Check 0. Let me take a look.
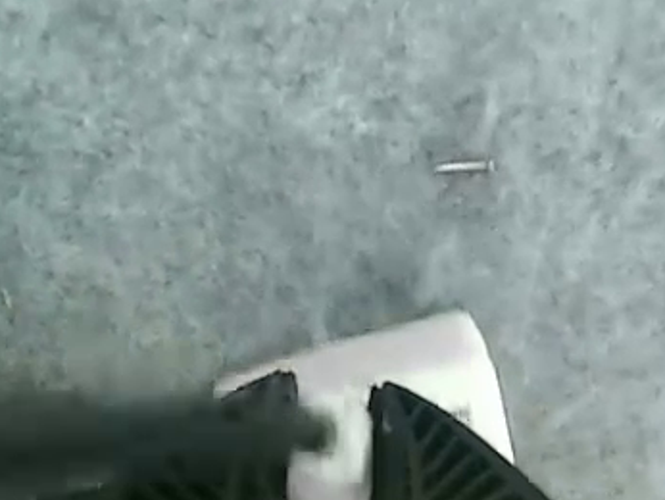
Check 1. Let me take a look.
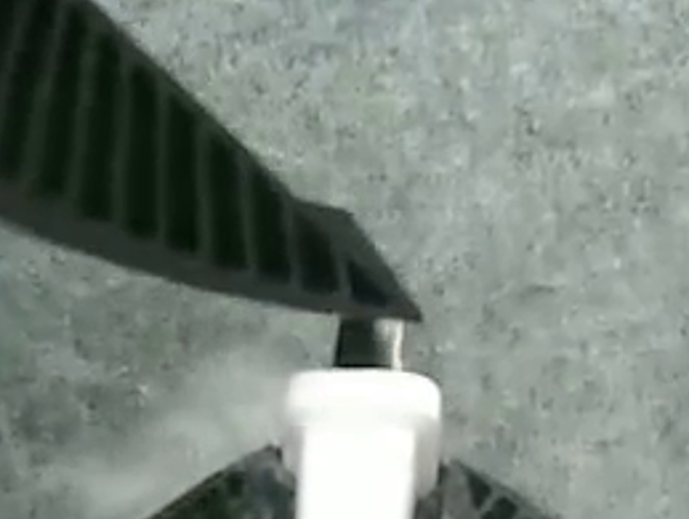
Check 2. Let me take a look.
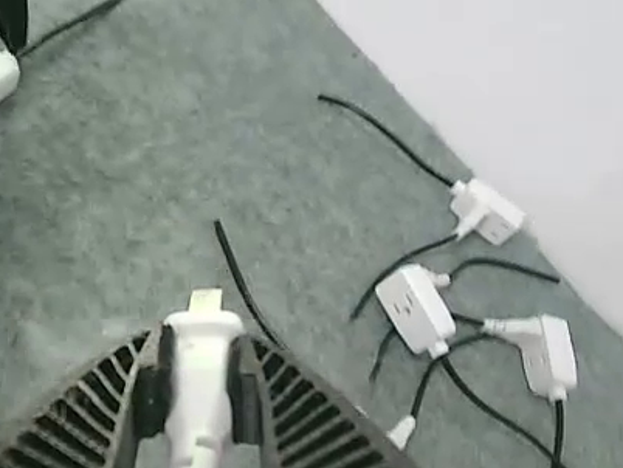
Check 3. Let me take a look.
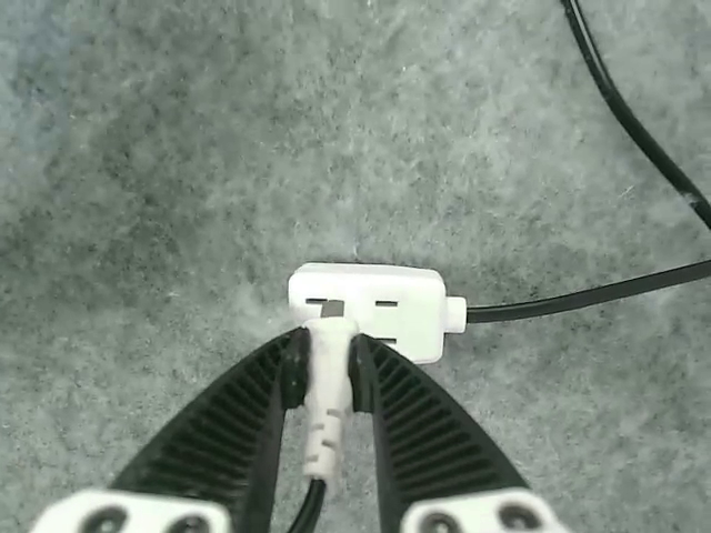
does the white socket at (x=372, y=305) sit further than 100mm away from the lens yes
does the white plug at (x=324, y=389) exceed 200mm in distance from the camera no
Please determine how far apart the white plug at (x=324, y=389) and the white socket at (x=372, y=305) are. 41mm
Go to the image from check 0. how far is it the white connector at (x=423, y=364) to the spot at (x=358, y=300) 16mm
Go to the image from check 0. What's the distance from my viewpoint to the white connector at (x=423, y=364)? 147mm
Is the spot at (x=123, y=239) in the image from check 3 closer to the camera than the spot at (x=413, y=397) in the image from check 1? no
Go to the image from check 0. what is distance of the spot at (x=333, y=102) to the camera 140mm
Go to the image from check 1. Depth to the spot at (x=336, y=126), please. 332mm
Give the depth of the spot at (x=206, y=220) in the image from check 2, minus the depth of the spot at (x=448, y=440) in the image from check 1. 111mm
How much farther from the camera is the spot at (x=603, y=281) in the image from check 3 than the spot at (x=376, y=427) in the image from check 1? 54mm
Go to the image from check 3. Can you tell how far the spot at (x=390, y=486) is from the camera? 85mm
